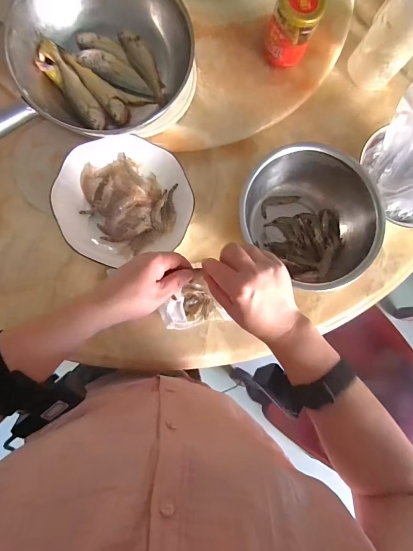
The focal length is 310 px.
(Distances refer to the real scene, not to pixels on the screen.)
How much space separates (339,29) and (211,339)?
1.864 ft

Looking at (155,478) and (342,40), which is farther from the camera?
(342,40)

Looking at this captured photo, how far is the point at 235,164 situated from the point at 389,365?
79.1cm

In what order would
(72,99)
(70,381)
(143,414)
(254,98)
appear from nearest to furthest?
(143,414), (70,381), (72,99), (254,98)

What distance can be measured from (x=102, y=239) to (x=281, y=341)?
29.3cm

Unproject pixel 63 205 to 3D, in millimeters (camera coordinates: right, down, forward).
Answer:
(-202, -99, 444)

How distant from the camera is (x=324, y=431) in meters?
0.338

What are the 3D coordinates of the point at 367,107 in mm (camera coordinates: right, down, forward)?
(291, -304, 566)

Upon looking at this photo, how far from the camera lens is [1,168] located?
0.474m

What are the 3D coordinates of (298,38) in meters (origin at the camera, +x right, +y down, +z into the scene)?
(0.135, -0.347, 0.459)

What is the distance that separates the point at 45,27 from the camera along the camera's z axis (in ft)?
1.403

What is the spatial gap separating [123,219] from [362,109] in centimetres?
47.1

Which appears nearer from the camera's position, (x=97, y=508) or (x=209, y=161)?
(x=97, y=508)

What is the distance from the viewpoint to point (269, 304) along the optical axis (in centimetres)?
32.5

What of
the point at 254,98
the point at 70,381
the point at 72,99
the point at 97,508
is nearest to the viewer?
the point at 97,508

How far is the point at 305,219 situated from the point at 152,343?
0.317 metres

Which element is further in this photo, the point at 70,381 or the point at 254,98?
the point at 254,98

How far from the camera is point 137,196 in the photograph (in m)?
0.475

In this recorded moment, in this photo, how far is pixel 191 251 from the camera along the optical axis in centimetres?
49.6

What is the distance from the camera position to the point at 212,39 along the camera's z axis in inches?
20.32

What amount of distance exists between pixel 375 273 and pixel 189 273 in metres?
0.342

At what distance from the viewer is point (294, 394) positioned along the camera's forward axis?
13.70 inches

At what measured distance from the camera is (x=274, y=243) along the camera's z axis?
20.11 inches
